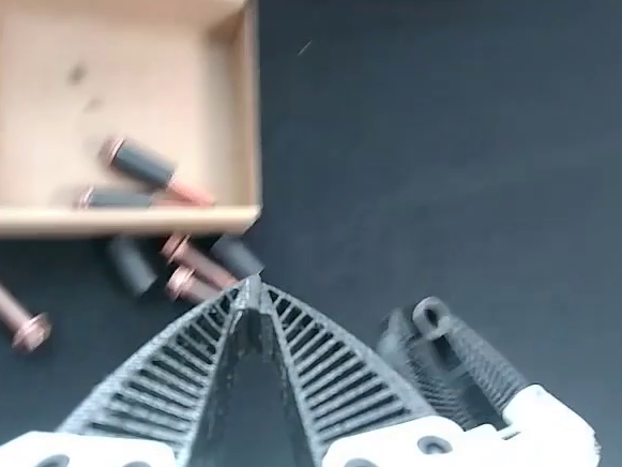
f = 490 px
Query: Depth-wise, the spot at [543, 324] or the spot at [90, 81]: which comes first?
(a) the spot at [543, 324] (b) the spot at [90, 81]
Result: b
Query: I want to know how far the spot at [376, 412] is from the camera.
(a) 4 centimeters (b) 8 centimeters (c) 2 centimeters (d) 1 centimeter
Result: b
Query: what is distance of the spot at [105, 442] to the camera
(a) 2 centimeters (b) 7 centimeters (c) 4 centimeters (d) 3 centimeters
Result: b
